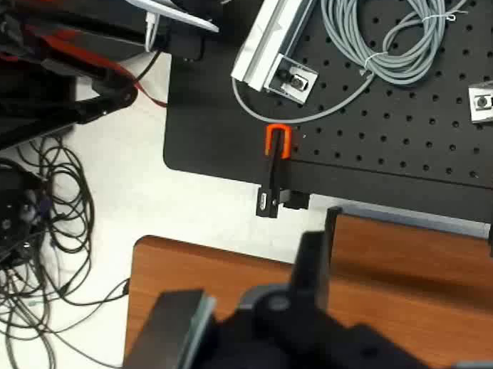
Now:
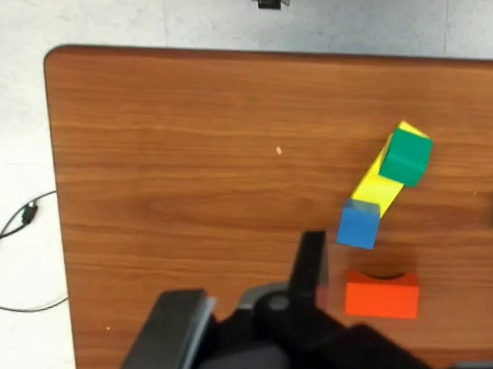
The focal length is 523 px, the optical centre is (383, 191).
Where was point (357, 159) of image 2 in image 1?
hidden
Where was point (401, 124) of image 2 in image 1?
hidden
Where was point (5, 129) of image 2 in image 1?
[125, 216]
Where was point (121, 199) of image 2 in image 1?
hidden
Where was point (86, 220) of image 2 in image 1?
hidden
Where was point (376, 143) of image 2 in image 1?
hidden
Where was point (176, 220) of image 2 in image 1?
out of view
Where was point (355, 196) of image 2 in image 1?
out of view
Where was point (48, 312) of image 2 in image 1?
out of view
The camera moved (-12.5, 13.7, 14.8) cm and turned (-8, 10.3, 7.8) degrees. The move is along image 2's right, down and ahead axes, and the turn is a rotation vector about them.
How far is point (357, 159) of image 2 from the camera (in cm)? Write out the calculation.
Match in image 1: hidden, so can't triangulate
Estimated depth ≈ 43.2 cm
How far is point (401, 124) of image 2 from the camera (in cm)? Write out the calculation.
Match in image 1: hidden, so can't triangulate
Estimated depth ≈ 41.9 cm
